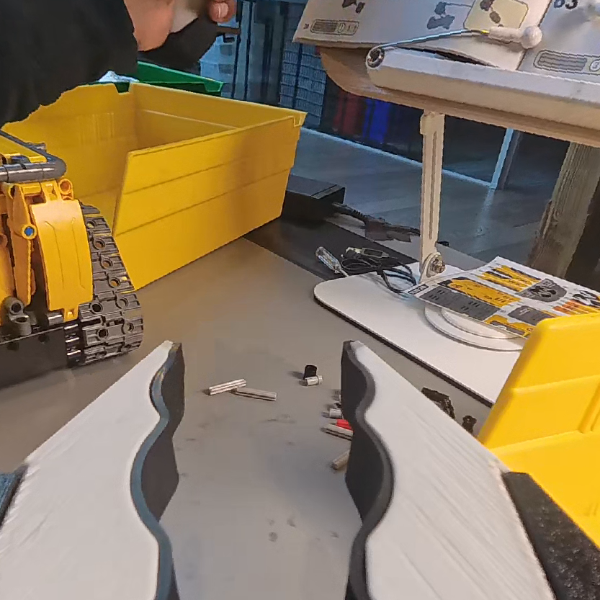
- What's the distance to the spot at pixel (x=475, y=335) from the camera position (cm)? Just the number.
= 41.7
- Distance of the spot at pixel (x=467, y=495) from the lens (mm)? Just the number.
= 86
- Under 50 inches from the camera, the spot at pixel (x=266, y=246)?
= Yes.
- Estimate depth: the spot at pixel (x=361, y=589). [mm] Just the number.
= 69
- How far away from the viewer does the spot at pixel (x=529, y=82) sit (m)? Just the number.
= 0.333
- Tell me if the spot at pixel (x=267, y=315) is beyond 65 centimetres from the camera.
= No.
